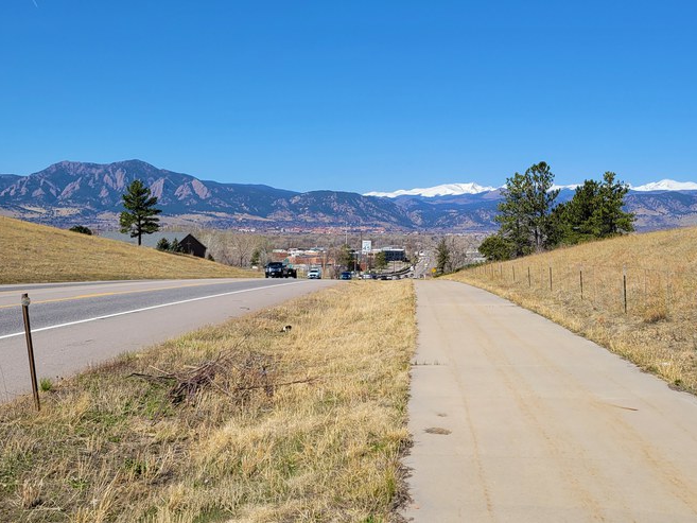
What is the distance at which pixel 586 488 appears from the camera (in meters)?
4.19

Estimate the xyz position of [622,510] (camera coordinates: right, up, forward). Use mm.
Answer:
(1817, -1655, 3851)

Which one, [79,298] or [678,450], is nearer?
[678,450]

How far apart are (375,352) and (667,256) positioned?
67.4 feet

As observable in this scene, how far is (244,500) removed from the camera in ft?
14.2

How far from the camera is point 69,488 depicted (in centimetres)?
452

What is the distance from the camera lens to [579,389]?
23.6ft

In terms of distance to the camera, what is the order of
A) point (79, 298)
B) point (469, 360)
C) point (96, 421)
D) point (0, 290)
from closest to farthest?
1. point (96, 421)
2. point (469, 360)
3. point (79, 298)
4. point (0, 290)

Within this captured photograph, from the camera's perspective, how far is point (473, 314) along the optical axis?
15.8 metres

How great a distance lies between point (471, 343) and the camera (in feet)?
35.9

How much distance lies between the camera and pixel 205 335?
11224 millimetres

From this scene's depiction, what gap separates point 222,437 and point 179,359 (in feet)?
12.0

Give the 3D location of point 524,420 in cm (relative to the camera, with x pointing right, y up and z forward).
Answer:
(179, -162, 589)

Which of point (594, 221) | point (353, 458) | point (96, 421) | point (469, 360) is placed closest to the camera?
point (353, 458)

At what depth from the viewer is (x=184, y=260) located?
192 feet

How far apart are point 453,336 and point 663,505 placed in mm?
7853

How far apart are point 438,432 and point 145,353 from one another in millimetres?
5460

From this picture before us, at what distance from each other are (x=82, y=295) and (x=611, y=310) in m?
15.9

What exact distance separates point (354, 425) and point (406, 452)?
33.7 inches

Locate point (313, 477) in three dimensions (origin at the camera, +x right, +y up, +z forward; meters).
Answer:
(-0.27, -1.69, 4.54)

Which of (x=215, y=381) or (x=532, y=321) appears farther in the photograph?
(x=532, y=321)

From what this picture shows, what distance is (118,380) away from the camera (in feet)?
24.4
